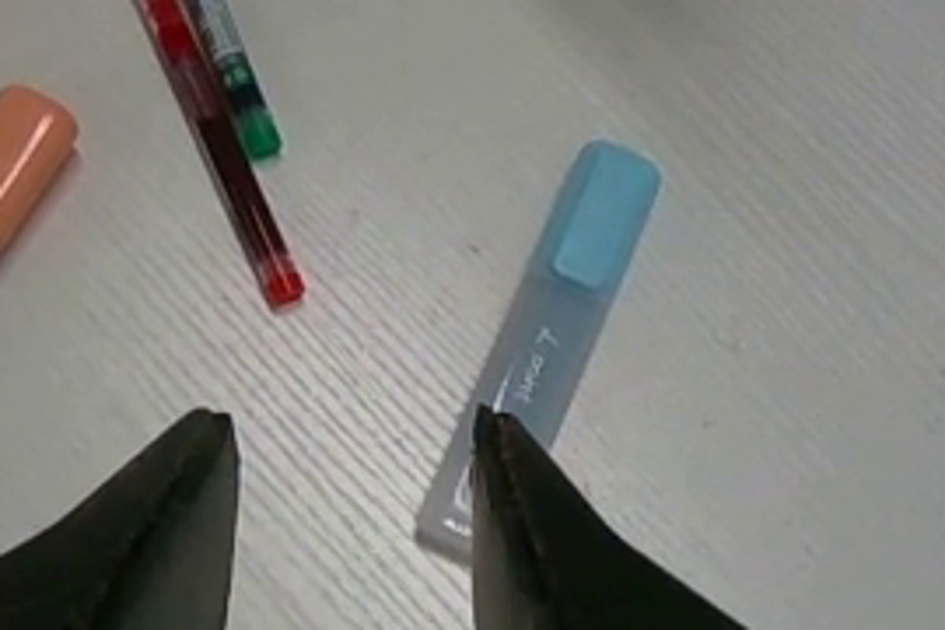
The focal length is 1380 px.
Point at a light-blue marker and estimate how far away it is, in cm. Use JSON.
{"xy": [586, 253], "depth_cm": 35.5}
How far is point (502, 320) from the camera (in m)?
0.364
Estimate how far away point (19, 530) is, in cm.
33.2
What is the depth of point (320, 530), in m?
0.339
